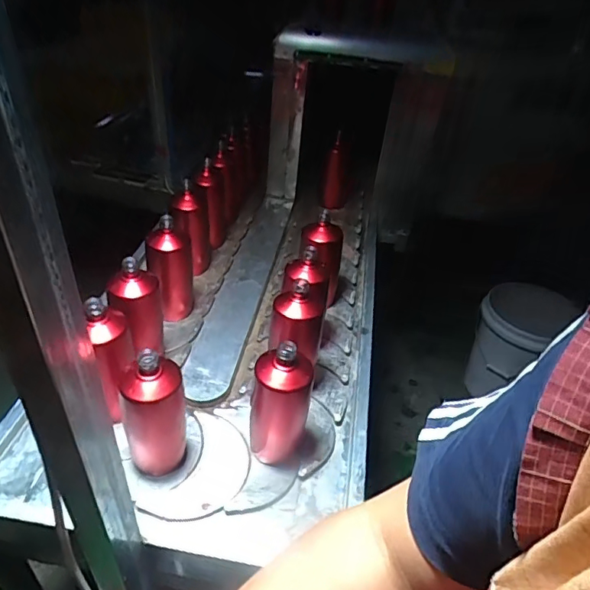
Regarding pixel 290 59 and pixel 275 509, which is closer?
pixel 275 509

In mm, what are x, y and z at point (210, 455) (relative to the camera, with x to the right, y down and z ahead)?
(-124, 235, 750)

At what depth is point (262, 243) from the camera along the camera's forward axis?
1.24 m

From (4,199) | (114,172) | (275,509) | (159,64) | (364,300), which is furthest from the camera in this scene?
(114,172)

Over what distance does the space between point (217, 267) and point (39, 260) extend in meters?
0.79

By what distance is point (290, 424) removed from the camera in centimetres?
74.2

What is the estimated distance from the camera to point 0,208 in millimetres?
288

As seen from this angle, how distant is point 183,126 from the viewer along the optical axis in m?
1.31

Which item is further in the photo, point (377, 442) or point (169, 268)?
point (377, 442)

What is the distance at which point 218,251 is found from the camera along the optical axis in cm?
119.5

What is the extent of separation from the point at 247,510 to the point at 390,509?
1.337 feet

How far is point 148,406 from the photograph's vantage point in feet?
2.06

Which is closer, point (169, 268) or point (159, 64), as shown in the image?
point (169, 268)

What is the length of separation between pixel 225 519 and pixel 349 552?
400 mm

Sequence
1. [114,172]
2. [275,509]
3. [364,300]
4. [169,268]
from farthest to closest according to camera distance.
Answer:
[114,172] > [364,300] > [169,268] > [275,509]

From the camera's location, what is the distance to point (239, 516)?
679mm

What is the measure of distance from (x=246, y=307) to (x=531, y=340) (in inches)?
41.11

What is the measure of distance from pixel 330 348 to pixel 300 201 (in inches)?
24.55

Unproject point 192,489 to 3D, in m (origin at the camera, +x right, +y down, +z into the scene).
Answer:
(-0.141, 0.269, 0.706)

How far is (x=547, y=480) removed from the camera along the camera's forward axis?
215 mm

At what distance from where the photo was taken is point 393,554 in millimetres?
306

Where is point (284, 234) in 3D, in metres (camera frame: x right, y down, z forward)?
(-0.026, -0.155, 1.298)

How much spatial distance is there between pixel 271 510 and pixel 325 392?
22.8 cm
